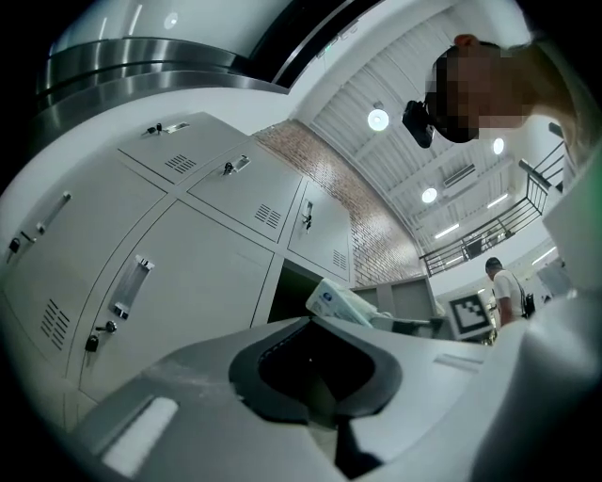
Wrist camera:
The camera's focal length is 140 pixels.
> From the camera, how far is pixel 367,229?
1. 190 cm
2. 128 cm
1
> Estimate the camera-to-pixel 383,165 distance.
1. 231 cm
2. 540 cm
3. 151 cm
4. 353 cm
4
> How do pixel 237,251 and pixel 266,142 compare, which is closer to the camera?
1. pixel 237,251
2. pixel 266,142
1
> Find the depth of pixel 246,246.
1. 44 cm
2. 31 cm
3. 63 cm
2
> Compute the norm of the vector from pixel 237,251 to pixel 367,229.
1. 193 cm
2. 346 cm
1
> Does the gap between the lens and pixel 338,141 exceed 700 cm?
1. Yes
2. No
2
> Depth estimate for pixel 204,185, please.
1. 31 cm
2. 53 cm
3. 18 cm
1
